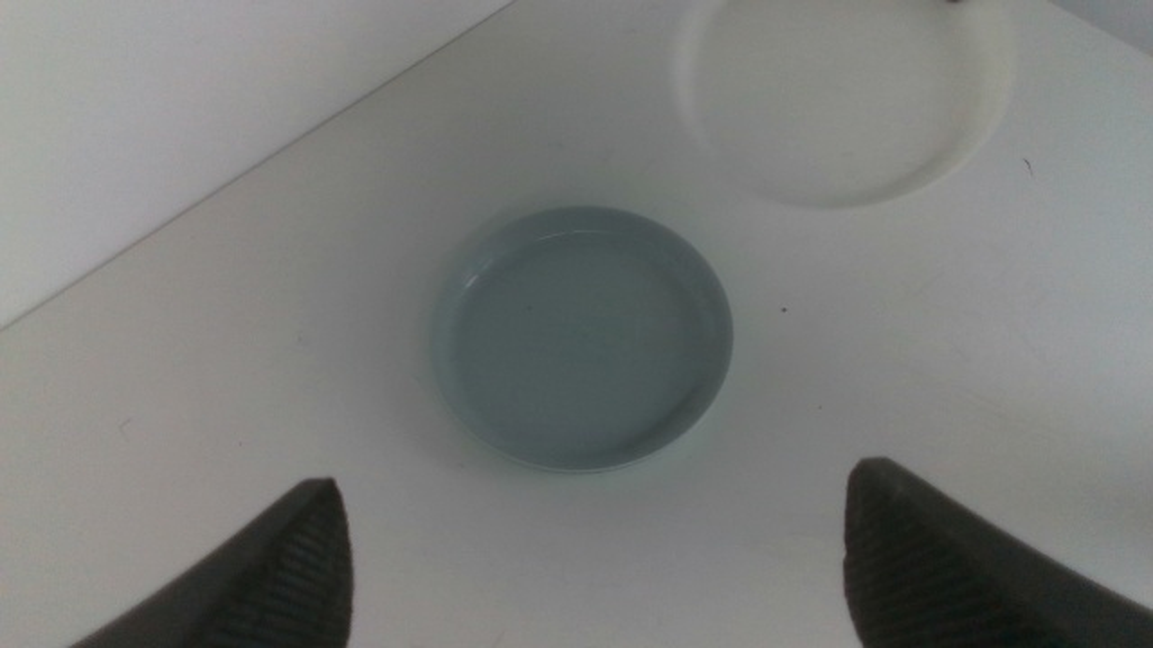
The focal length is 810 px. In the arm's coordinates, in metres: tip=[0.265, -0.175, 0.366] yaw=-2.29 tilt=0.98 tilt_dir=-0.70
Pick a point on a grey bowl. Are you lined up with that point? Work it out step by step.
Grey bowl: pixel (582, 323)
Spot straight below the gripper: below the picture
Gap right in the picture ≈ -0.011 m
Gap up in the picture ≈ 0.262 m
Picture right, in the arm's axes = (cos(yaw), sin(yaw)) = (cos(-2.29), sin(-2.29)) = (-0.659, -0.752)
Picture up, in the arm's axes = (-sin(yaw), cos(yaw)) = (0.752, -0.659)
Move = gap right * picture right + gap up * picture up = -0.011 * (-0.659, -0.752) + 0.262 * (0.752, -0.659) = (0.204, -0.164) m
New position = tip + move = (0.265, -0.175) + (0.204, -0.164) = (0.469, -0.339) m
Distance to move = sqrt(0.204^2 + (-0.164)^2) = 0.262 m
Lined up (within 0.02 m)? 0.262 >= 0.02, so no
